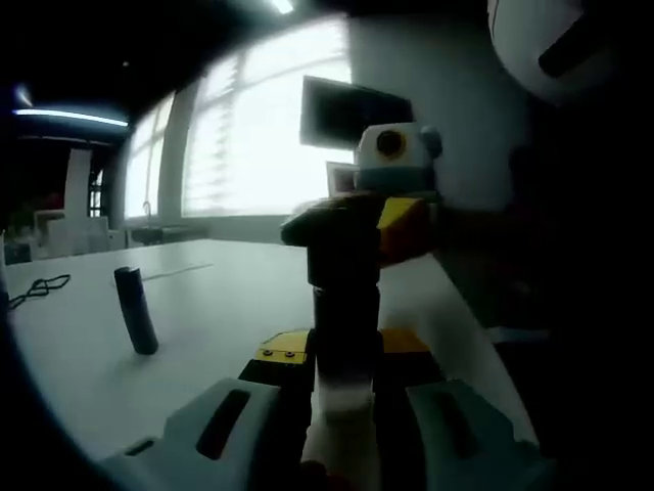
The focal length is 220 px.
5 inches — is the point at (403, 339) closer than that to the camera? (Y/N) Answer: Y.
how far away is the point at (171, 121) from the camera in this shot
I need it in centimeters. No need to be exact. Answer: Somewhere near 184 centimeters.
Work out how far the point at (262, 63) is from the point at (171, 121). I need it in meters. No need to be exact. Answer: ~1.47 meters
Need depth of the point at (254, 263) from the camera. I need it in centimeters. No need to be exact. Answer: I'd estimate 58 centimeters.
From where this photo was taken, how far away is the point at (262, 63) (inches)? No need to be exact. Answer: 56 inches from the camera.
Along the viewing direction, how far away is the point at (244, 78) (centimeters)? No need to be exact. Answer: Somewhere near 148 centimeters.
